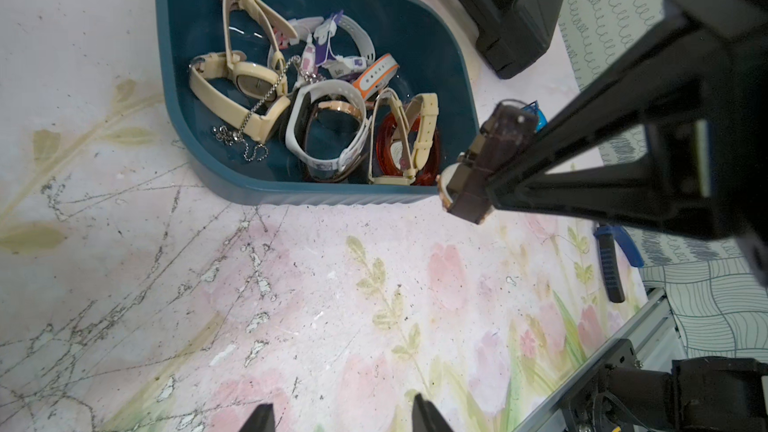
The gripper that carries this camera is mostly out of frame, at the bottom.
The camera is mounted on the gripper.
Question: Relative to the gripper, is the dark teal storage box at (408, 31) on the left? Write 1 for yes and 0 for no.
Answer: 0

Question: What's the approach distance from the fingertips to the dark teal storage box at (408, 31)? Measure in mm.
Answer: 267 mm in the pointing direction.

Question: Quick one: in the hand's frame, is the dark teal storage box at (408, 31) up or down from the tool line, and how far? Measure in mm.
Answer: The gripper should go 134 mm up.

